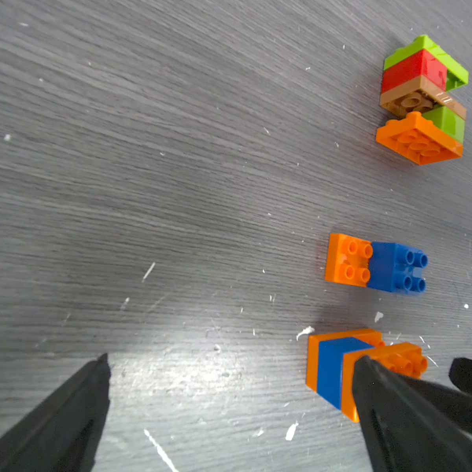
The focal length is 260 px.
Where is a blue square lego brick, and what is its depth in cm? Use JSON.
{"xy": [397, 261], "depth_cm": 17.9}
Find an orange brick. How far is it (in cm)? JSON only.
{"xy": [402, 358], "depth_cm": 16.1}
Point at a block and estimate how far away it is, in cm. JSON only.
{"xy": [350, 251], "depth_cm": 18.1}
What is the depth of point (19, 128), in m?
0.112
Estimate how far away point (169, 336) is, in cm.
13.9
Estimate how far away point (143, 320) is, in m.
0.133
